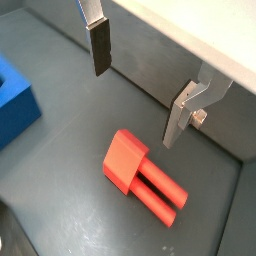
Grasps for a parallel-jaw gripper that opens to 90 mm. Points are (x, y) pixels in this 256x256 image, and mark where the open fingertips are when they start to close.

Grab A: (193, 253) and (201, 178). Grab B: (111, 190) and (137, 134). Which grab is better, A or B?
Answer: B

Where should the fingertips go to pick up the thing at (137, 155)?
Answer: [[123, 209], [152, 139]]

